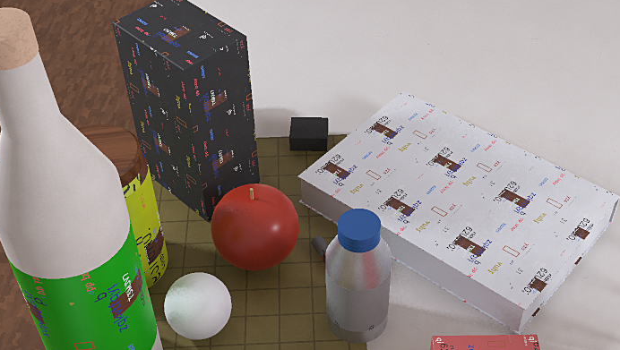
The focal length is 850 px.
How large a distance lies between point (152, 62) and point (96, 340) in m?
0.22

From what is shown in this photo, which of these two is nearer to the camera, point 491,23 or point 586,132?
point 586,132

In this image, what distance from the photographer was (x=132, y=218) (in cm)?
62.3

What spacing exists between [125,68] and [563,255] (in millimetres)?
380

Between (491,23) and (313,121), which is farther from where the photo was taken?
(491,23)

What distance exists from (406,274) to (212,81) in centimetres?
22.0

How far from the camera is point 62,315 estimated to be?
0.53m

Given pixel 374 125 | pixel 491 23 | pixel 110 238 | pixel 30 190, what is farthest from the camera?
pixel 491 23

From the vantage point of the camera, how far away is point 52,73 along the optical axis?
209.1 centimetres

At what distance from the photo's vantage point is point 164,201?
75.6 cm

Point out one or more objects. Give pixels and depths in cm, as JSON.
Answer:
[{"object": "block", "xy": [308, 133], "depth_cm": 78.9}, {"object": "ball", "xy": [197, 305], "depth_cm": 61.5}, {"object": "bottle", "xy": [357, 277], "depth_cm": 58.9}, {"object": "box", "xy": [190, 99], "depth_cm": 64.4}]

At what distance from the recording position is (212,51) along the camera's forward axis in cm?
63.9

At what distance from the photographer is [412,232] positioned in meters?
0.68

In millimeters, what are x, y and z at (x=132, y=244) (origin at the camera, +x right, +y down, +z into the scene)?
(-111, 44, 534)

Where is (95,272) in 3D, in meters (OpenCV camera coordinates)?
(-0.127, 0.058, 0.508)

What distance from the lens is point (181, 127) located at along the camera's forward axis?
2.220 ft

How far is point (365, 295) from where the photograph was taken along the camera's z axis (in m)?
0.60

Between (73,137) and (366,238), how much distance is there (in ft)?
0.68
